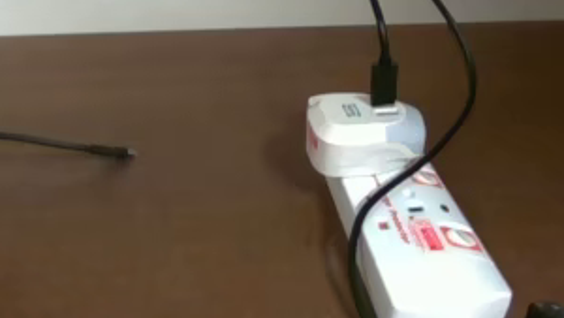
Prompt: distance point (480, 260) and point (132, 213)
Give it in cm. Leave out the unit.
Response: 20.1

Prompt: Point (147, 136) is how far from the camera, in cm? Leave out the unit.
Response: 45.0

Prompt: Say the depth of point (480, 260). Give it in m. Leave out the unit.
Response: 0.329

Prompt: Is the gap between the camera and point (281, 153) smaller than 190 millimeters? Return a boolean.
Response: False

